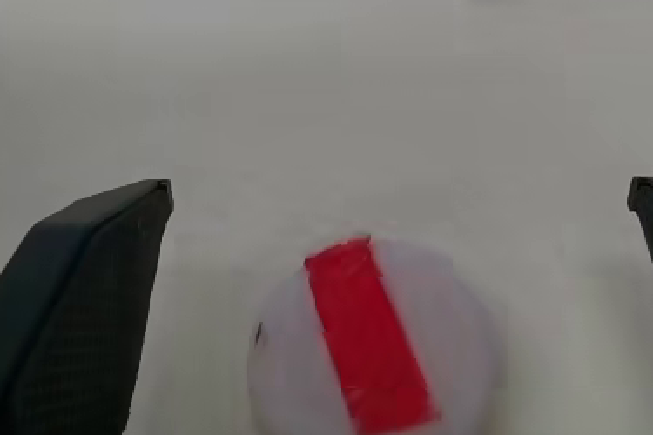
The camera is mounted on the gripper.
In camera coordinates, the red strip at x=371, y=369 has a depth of 3 in.
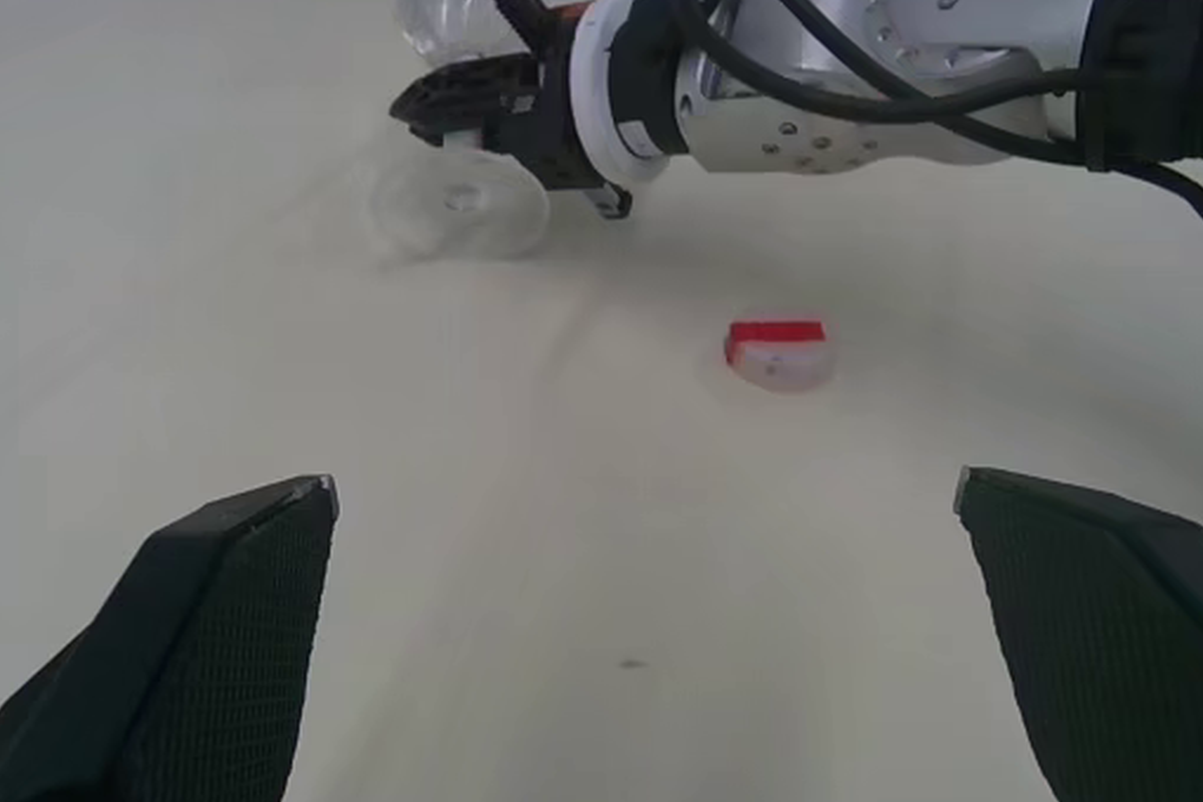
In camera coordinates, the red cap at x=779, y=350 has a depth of 13 in.
